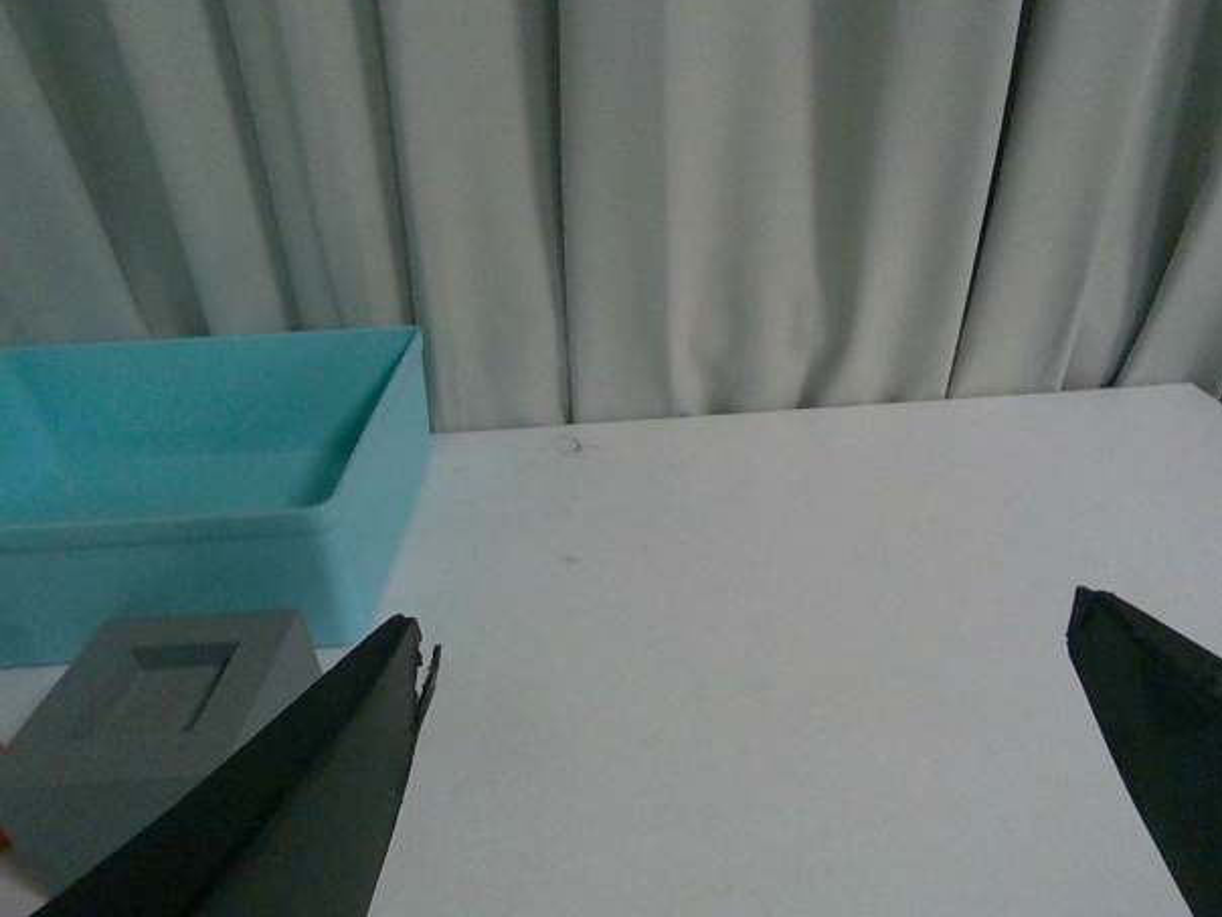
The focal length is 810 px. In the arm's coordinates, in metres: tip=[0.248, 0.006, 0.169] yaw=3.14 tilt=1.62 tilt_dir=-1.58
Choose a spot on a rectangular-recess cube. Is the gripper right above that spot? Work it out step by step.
Rectangular-recess cube: at (152, 723)
Going straight down, the gripper lands: below the image
Error right in the image ≈ -0.218 m
Error up in the image ≈ 0.159 m
Image right, in the arm's axes = (cos(yaw), sin(yaw)) = (cos(3.14), sin(3.14)) = (-1.000, 0.002)
Image up, in the arm's axes = (-sin(yaw), cos(yaw)) = (-0.002, -1.000)
Move = error right × image right + error up × image up = -0.218 × (-1.000, 0.002) + 0.159 × (-0.002, -1.000) = (0.218, -0.159) m
Target = tip + move = (0.248, 0.006) + (0.218, -0.159) = (0.466, -0.153) m
Length of the move = √(0.218² + (-0.159)²) = 0.270 m
Lined up (within 0.02 m)? 0.270 ≥ 0.02, so no
